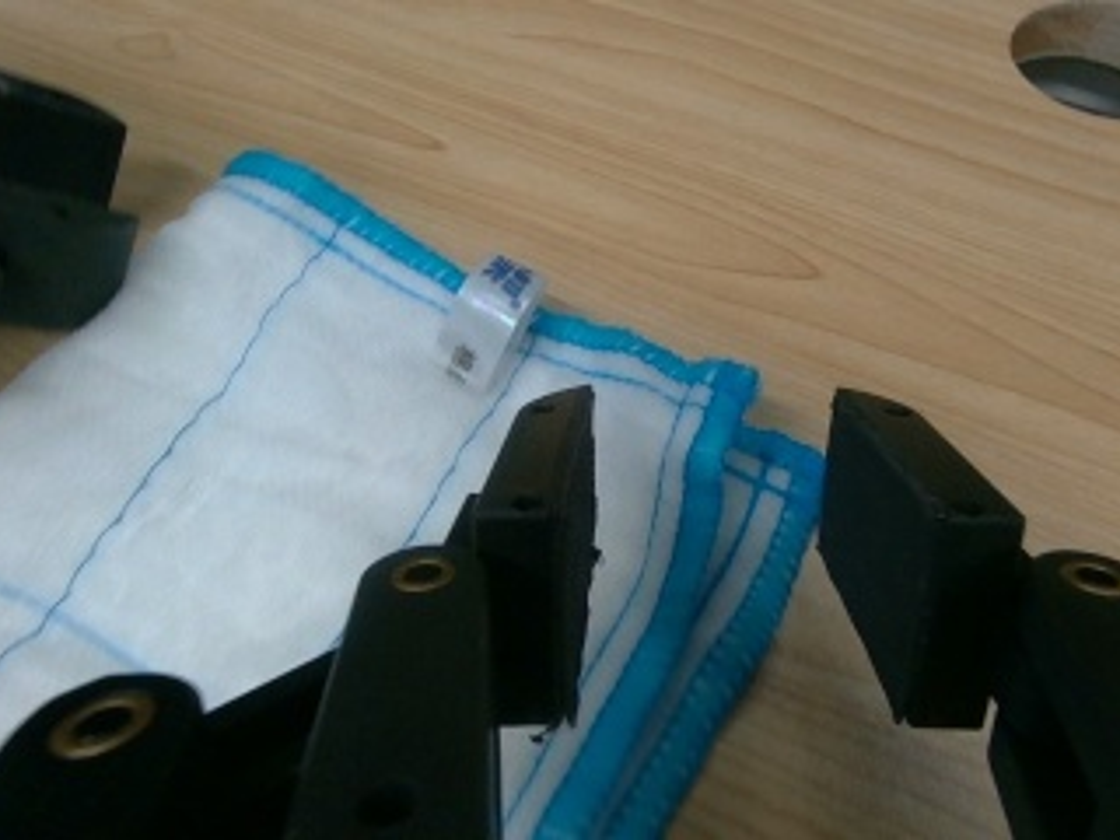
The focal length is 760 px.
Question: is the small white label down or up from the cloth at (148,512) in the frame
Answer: up

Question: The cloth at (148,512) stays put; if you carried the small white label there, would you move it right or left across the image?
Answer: left

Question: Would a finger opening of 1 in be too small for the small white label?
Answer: nope

